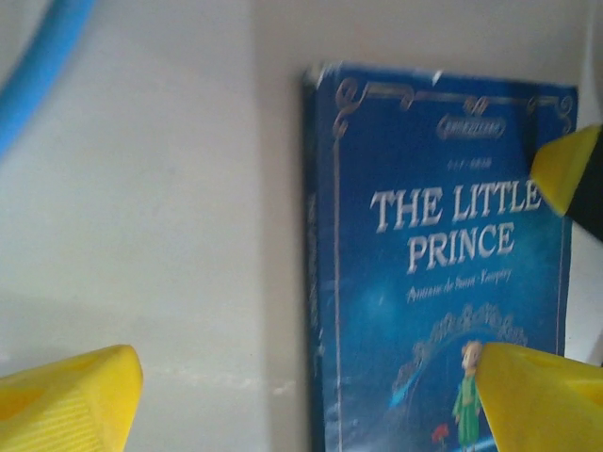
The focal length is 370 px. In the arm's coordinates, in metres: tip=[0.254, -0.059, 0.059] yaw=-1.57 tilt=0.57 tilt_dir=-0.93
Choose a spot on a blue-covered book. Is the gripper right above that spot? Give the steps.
Blue-covered book: pixel (438, 249)
Where the gripper would land: (253, 306)
Error right in the image ~ 0.079 m
Error up in the image ~ 0.015 m
Image right, in the arm's axes = (cos(yaw), sin(yaw)) = (cos(-1.57), sin(-1.57)) = (0.001, -1.000)
Image up, in the arm's axes = (-sin(yaw), cos(yaw)) = (1.000, 0.001)
Move = error right * image right + error up * image up = 0.079 * (0.001, -1.000) + 0.015 * (1.000, 0.001) = (0.015, -0.079) m
Goal = tip + move = (0.254, -0.059) + (0.015, -0.079) = (0.269, -0.138) m
Length of the move = sqrt(0.015**2 + (-0.079)**2) = 0.080 m
Lined up (within 0.02 m)? 0.080 >= 0.02, so no
